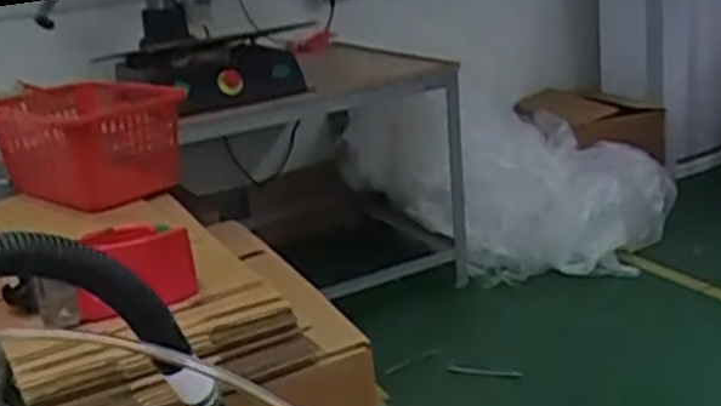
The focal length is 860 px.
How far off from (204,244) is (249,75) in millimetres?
1438

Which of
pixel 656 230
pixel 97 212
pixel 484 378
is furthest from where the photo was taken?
pixel 656 230

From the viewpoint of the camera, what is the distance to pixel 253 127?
2864mm

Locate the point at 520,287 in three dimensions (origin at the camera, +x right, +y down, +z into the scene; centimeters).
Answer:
(47.9, 25.5, 258.9)

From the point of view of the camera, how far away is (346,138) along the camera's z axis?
2.895 metres

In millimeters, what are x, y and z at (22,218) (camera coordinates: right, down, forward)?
(-457, 21, 1157)

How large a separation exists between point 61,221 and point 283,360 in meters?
0.469

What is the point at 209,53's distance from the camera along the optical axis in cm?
224.5

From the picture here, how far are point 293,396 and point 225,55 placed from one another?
61.56 inches

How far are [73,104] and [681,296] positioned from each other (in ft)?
5.900

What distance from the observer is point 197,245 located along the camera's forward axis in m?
0.976

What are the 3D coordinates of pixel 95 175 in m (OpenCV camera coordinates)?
(-0.356, -0.037, 1.149)

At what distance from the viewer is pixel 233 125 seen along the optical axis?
2828 mm

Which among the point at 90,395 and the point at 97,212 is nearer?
the point at 90,395

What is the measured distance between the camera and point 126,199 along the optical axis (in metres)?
1.180

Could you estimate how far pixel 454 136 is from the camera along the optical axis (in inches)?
111.47

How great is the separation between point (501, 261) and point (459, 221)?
0.626ft

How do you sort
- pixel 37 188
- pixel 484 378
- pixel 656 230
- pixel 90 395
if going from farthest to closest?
pixel 656 230, pixel 484 378, pixel 37 188, pixel 90 395

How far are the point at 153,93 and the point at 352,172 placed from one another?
1729 millimetres

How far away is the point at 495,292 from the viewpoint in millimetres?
2560

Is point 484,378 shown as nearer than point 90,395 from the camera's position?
No

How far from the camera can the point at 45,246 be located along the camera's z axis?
55.2cm

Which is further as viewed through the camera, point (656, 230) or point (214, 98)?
point (656, 230)
